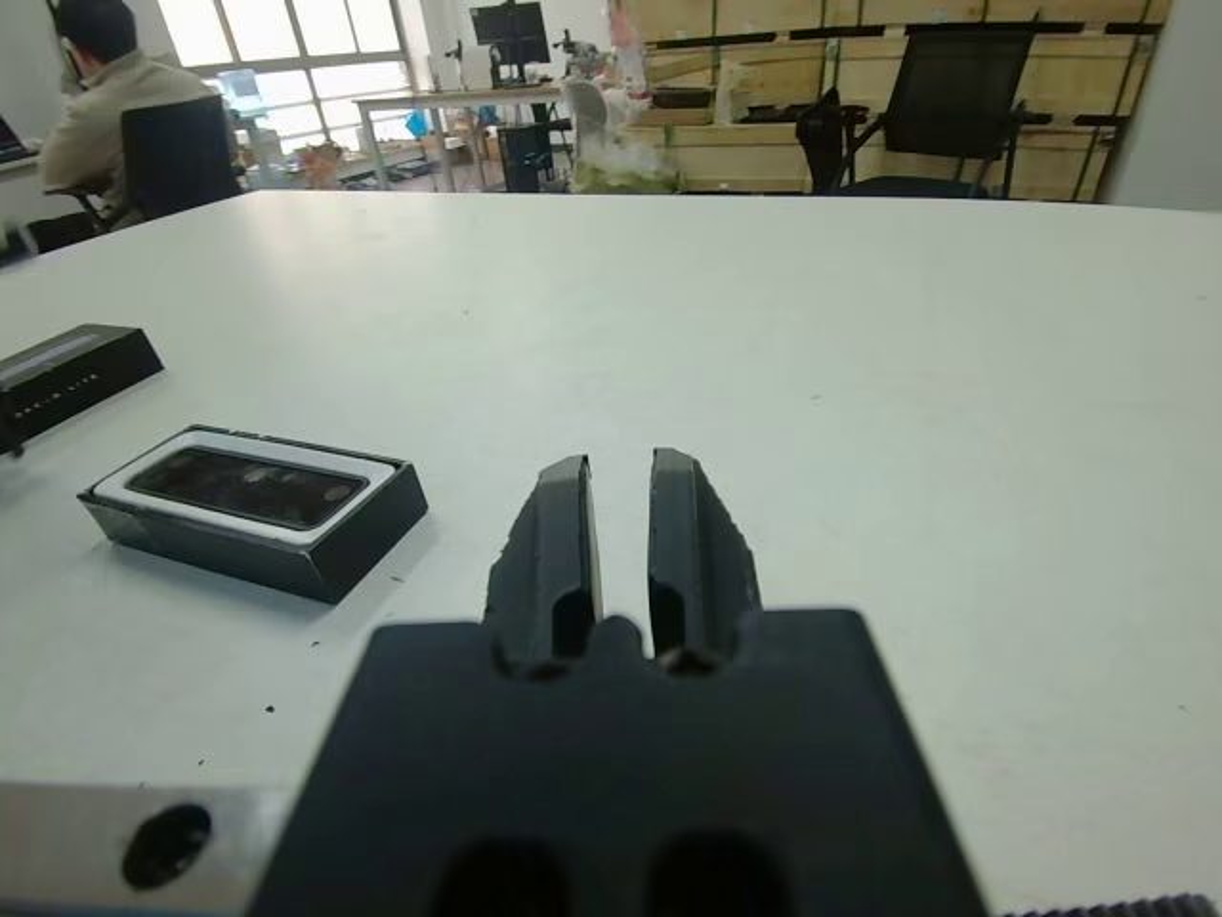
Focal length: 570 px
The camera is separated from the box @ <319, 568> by 167 millimetres.
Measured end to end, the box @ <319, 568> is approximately 111 millimetres.
